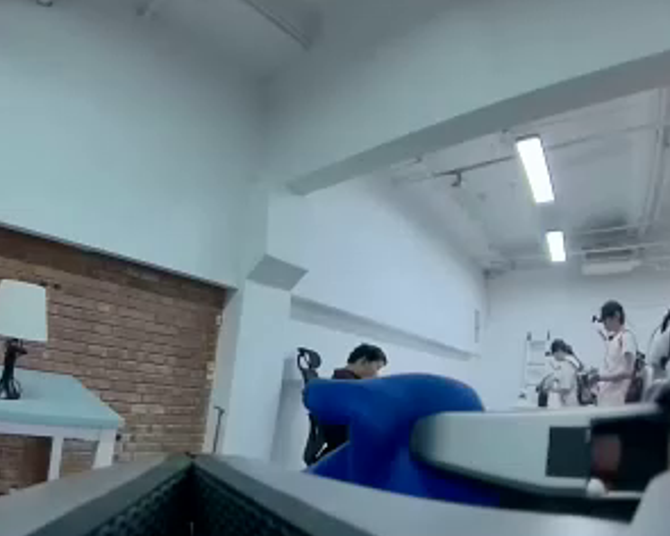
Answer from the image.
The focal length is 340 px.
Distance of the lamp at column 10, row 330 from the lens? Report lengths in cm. 64
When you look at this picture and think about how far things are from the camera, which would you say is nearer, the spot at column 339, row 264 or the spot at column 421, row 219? spot at column 339, row 264
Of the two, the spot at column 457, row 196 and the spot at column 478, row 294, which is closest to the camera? spot at column 457, row 196
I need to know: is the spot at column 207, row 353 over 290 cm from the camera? No
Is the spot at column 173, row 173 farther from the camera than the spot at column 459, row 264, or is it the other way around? spot at column 459, row 264
